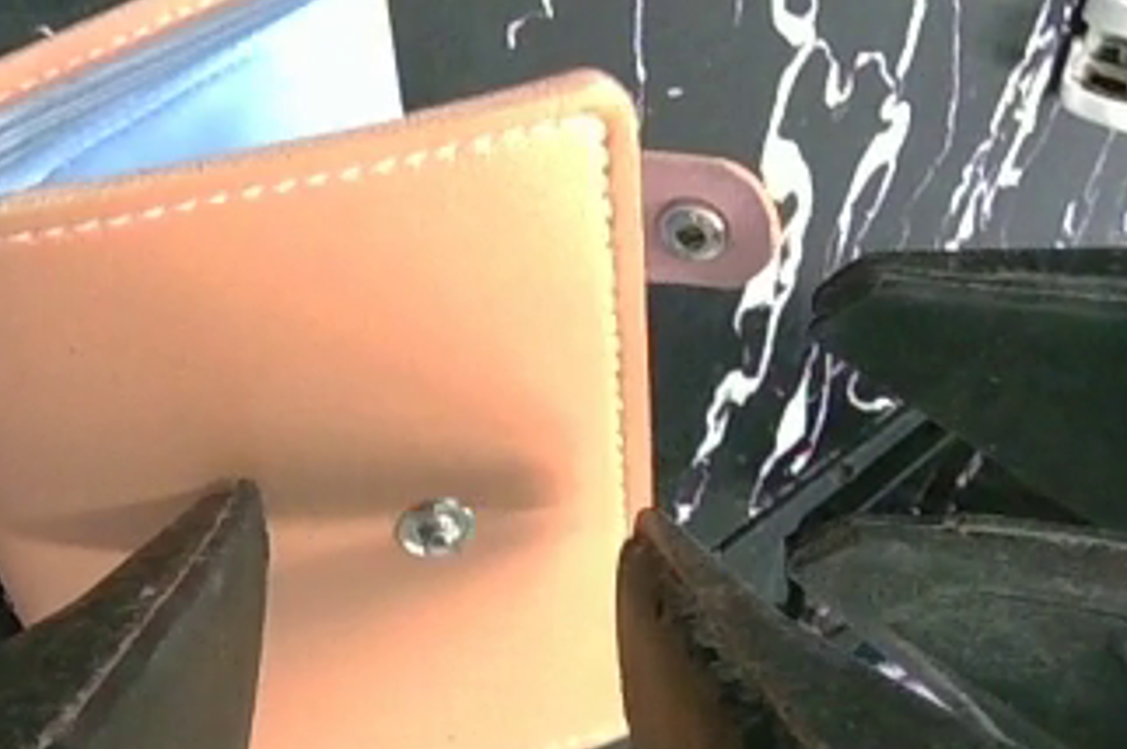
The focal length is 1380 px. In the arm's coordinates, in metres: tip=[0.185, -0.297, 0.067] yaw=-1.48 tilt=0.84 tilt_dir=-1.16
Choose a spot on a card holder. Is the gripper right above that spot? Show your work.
Card holder: pixel (379, 316)
Going straight down, the gripper lands at: (422, 519)
Gap right in the image ≈ -0.003 m
Gap up in the image ≈ 0.028 m
Image right, in the arm's axes = (cos(yaw), sin(yaw)) = (cos(-1.48), sin(-1.48)) = (0.091, -0.996)
Image up, in the arm's axes = (-sin(yaw), cos(yaw)) = (0.996, 0.091)
Move = gap right * image right + gap up * image up = -0.003 * (0.091, -0.996) + 0.028 * (0.996, 0.091) = (0.028, 0.006) m
Goal = tip + move = (0.185, -0.297) + (0.028, 0.006) = (0.213, -0.291) m
Length of the move = sqrt(0.028^2 + 0.006^2) = 0.029 m
Lined up (within 0.02 m)? 0.029 >= 0.02, so no
